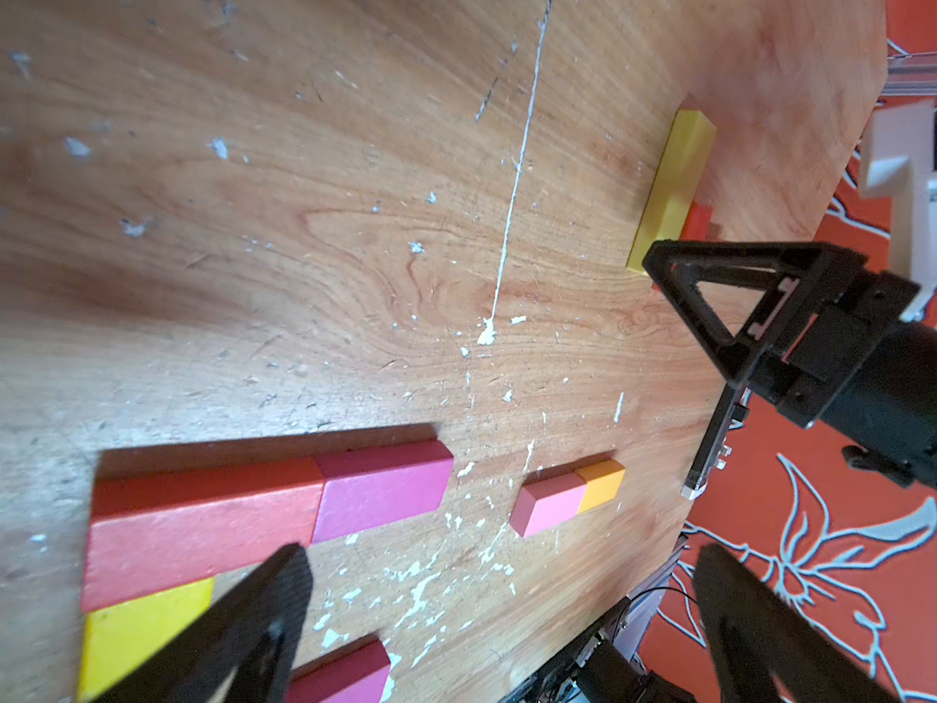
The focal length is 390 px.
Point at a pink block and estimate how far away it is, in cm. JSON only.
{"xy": [386, 484], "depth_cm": 16.3}
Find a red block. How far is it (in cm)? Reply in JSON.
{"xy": [179, 528], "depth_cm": 11.6}
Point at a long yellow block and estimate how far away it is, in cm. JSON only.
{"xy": [690, 140], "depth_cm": 22.5}
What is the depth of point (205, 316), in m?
0.11
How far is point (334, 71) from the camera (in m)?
0.11
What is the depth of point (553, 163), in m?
0.18
